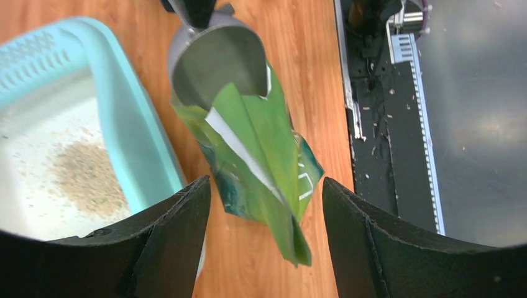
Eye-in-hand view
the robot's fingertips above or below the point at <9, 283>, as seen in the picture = above
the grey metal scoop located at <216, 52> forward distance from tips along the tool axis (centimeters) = 10
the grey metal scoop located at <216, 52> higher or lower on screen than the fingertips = higher
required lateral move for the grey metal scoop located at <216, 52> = left
